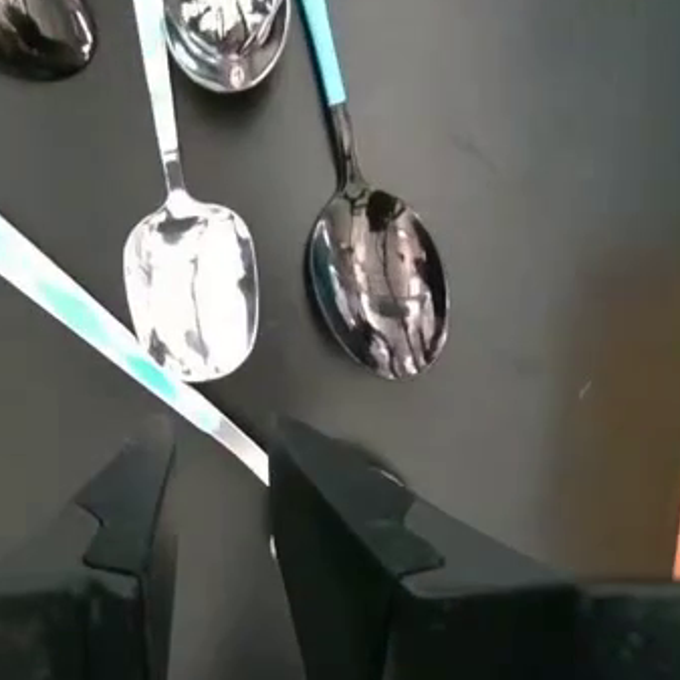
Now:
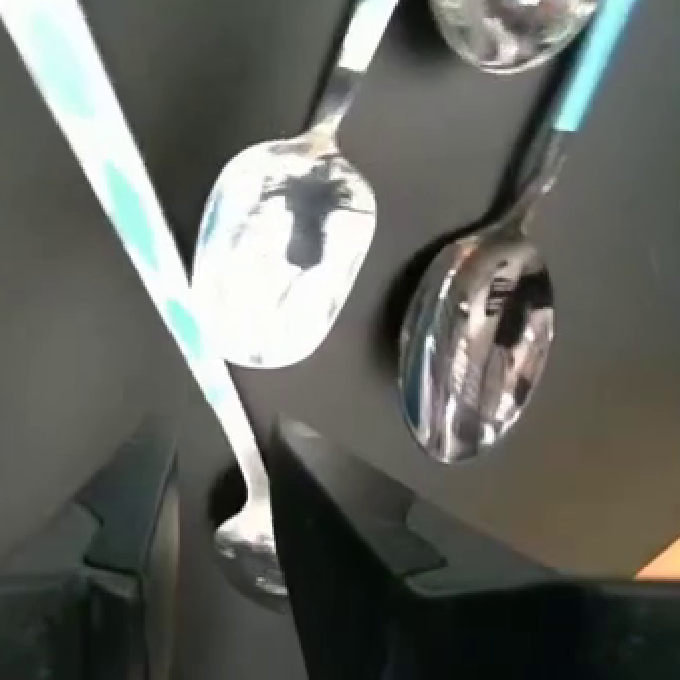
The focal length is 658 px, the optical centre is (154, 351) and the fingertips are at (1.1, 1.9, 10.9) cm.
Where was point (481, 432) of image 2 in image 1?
[414, 326]
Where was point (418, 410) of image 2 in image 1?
[368, 352]
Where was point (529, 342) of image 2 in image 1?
[406, 238]
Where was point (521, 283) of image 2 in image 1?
[371, 201]
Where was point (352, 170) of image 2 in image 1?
[204, 204]
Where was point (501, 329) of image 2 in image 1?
[381, 241]
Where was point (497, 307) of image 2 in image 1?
[366, 227]
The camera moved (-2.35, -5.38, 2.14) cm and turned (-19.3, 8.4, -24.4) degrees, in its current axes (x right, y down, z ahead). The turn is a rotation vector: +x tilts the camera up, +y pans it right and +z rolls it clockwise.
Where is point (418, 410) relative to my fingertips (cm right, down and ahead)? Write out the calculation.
Match in image 1: (368, 352)
Lens distortion: small
Without the rotation = (368, 352) rotated by (19.3, -8.4, 24.4) degrees = (301, 203)
Disparity in y = 203 - 410 = -207 px
Pixels from centre = 203 - 351 = -148 px
Depth = (focal length * move down - pixels from centre * move ahead) / disparity = (658 * (-5.38) - (-148) * 2.14) / (-207) = (-3540.04 - (-316.72)) / (-207) = -3223.32 / (-207) = 15.6 cm
Right of the camera = (x - centre x) * depth / focal length = (418 - 154) * 15.6 / 658 = 6.3 cm
Down from the camera = (y - centre y) * depth / focal length = (410 - 351) * 15.6 / 658 = 1.4 cm
Offset = (right, down, depth) - fingertips = (6.3, 1.4, 15.6) - (1.1, 1.9, 10.9) = (5.2, -0.5, 4.7) cm
Would closing now pinch that exact spot? no
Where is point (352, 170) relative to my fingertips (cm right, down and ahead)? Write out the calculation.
Match in image 1: (204, 204)
Lens distortion: small
Without the rotation = (204, 204) rotated by (19.3, -8.4, 24.4) degrees = (225, -30)
Disparity in y = -30 - 170 = -200 px
Pixels from centre = -30 - 351 = -381 px
Depth = (focal length * move down - pixels from centre * move ahead) / disparity = (658 * (-5.38) - (-381) * 2.14) / (-200) = (-3540.04 - (-815.34)) / (-200) = -2724.7 / (-200) = 13.6 cm
Right of the camera = (x - centre x) * depth / focal length = (352 - 154) * 13.6 / 658 = 4.1 cm
Down from the camera = (y - centre y) * depth / focal length = (170 - 351) * 13.6 / 658 = -3.7 cm
Offset = (right, down, depth) - fingertips = (4.1, -3.7, 13.6) - (1.1, 1.9, 10.9) = (3.0, -5.6, 2.7) cm
Would closing now pinch that exact spot? no
